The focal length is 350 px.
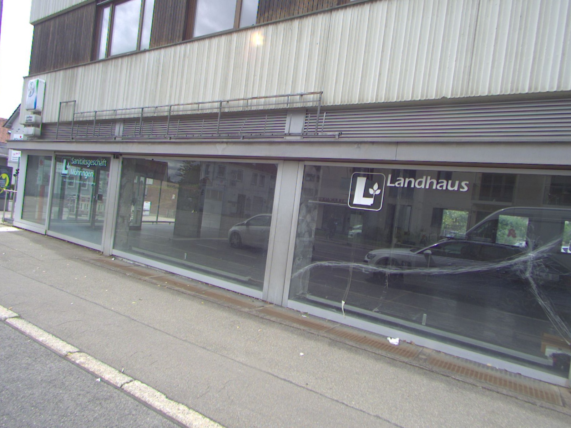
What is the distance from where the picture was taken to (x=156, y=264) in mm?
7342

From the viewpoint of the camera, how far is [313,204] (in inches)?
235

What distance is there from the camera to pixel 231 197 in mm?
12854

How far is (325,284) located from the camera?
7290 millimetres

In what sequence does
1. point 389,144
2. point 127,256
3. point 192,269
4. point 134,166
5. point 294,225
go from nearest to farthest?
point 389,144 < point 294,225 < point 192,269 < point 127,256 < point 134,166

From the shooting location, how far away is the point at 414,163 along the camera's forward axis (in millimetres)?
4562

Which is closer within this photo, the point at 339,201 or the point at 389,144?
the point at 389,144

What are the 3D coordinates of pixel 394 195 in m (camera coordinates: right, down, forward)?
(3.07, -0.50, 9.94)

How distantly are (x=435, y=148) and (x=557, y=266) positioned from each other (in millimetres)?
11455

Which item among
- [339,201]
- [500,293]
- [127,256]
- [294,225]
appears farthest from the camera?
[339,201]

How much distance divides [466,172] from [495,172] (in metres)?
0.31

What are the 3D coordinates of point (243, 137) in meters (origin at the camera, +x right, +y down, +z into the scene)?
(-0.71, -1.23, 5.96)

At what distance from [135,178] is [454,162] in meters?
7.11

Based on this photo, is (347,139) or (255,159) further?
(255,159)

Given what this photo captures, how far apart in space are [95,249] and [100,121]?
3.02 meters

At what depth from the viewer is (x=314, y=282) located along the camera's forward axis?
7.29 m

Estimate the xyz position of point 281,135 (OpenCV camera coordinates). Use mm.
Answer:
(-71, -1185, 5556)

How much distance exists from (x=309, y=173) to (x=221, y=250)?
5.84 metres

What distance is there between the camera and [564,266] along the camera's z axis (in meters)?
12.1

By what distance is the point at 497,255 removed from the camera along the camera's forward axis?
43.4 feet

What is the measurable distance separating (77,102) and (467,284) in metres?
11.8

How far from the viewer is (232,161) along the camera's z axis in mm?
6357
